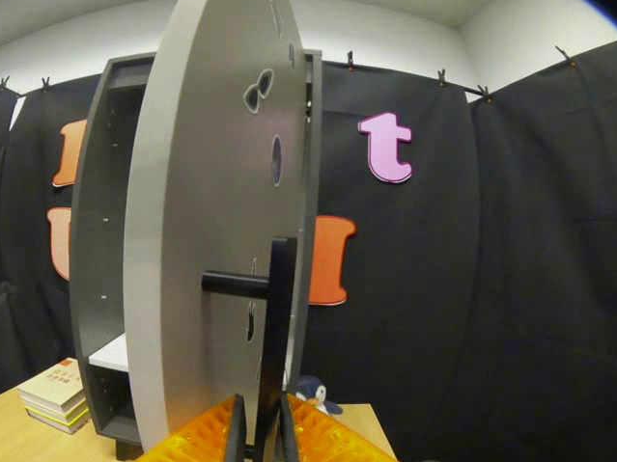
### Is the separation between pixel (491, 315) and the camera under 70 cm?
no

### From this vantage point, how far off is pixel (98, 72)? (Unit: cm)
91.0

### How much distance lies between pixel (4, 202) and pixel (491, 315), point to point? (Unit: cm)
180.4

